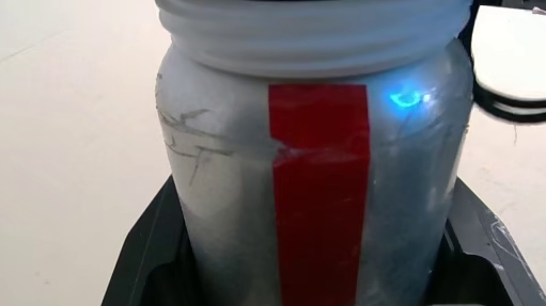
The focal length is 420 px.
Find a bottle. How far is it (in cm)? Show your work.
Position in the image: (316, 195)
Endpoints: (164, 135), (463, 135)
Apparent size = 463 − 164 = 299 px
Actual size ≈ 5.3 cm
Distance = focal length × actual size / apparent size = 420 × 5.3 / 299 = 7.4 cm
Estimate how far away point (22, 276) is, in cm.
20.4
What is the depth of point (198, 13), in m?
0.06
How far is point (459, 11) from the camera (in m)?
0.07
